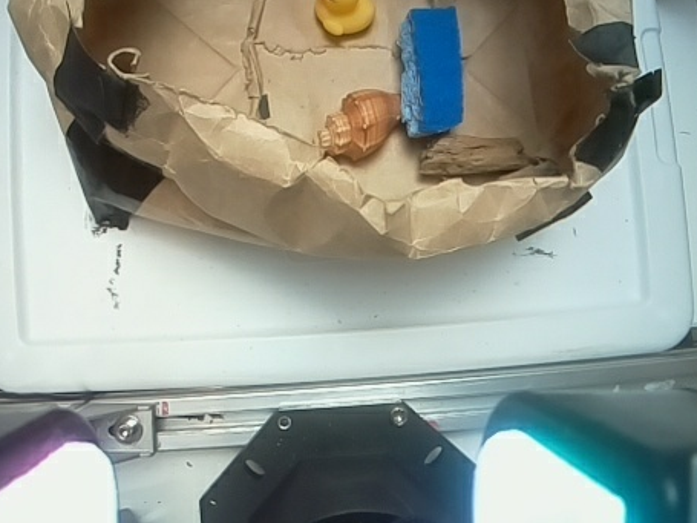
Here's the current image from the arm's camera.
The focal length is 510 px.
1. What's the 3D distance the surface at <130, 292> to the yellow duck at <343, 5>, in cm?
Approximately 19.7cm
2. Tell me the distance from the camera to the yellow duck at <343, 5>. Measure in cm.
Approximately 27.3cm
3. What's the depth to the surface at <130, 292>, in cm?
Approximately 27.2cm
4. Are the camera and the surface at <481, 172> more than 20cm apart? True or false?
True
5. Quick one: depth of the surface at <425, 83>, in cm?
Approximately 26.5cm
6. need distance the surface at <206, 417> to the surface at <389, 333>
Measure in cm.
Approximately 11.1cm
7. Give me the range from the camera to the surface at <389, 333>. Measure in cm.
Approximately 28.1cm
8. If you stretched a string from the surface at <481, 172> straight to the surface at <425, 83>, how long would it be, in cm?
Approximately 6.1cm
